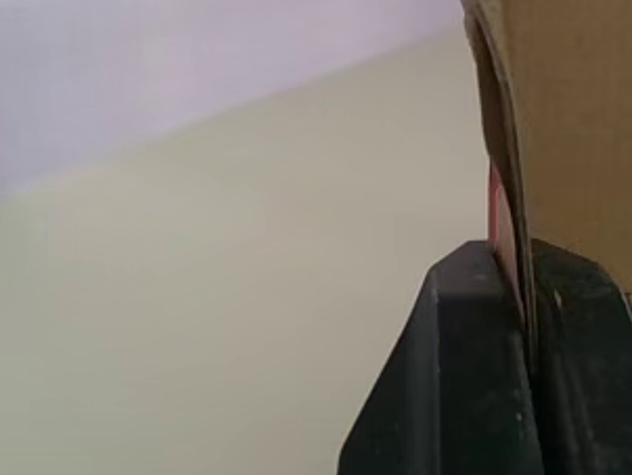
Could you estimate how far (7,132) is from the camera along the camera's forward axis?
2.329ft

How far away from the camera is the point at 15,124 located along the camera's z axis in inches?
28.07

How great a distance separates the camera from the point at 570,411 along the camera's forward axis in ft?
0.209

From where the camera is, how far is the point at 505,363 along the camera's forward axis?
6.8 centimetres

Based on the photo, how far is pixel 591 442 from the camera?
0.199ft

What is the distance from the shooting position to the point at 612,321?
7.1cm

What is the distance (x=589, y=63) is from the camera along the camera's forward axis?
0.112m

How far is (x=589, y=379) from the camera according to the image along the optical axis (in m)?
0.065
